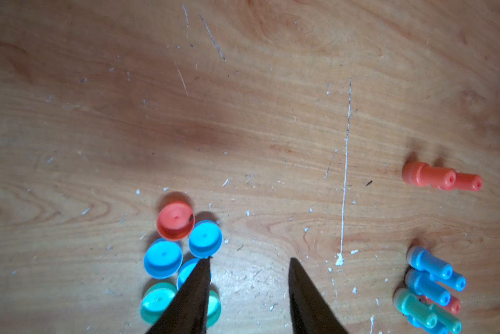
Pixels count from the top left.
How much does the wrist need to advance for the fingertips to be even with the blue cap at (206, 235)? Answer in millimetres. 46 millimetres
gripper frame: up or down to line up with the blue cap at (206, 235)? down
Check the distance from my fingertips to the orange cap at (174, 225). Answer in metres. 0.074 metres
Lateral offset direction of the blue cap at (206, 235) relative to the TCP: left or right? left
